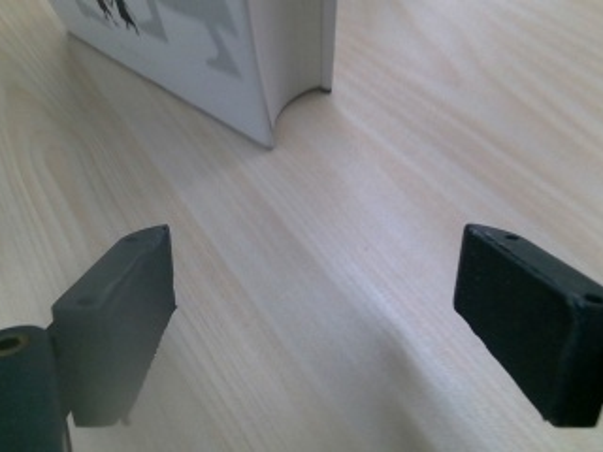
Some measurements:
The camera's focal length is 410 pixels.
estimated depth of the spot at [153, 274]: 0.084 m
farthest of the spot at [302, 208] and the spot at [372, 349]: The spot at [302, 208]
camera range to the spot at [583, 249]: 0.157 m
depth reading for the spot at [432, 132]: 0.182 m
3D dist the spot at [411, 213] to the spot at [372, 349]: 0.056 m
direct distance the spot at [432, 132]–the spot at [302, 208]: 0.067 m
